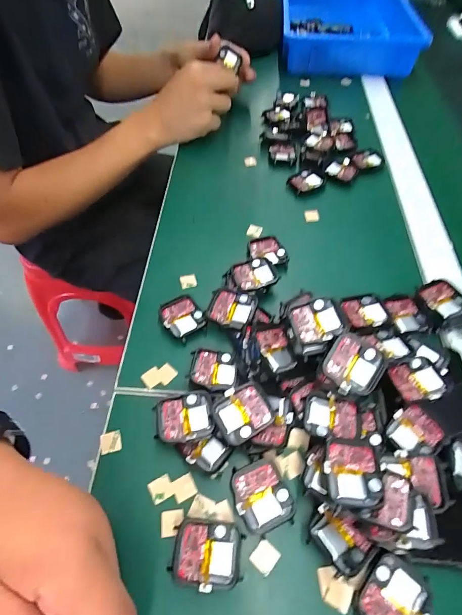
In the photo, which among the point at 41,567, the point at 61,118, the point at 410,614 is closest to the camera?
the point at 41,567

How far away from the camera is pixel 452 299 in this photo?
1.077 feet

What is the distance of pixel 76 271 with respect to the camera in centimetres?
63.1

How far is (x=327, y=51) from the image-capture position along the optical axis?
60.5 centimetres

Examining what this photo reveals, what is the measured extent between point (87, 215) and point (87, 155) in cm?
14.2

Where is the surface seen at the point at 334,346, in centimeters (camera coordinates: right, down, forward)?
(8.0, 3.0, 27.0)

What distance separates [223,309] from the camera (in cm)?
33.3

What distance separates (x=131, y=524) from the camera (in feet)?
0.827

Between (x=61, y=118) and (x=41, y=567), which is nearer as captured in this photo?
(x=41, y=567)

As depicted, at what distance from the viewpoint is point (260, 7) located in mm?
674

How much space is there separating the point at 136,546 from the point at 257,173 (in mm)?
442

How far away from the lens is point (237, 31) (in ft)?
2.272

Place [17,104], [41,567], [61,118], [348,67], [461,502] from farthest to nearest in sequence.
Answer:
[348,67]
[61,118]
[17,104]
[461,502]
[41,567]

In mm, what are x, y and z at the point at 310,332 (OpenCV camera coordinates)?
(64, 20, 283)

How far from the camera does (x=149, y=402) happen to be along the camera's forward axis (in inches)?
11.79

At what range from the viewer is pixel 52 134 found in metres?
0.506

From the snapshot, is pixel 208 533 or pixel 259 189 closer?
pixel 208 533

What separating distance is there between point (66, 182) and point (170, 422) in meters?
0.353

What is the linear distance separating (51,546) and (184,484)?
116 mm

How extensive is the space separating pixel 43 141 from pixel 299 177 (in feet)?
1.161

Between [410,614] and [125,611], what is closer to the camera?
[125,611]

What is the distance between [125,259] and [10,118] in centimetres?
23.0

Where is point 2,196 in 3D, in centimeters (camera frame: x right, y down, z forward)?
(-28.6, -13.9, 44.0)
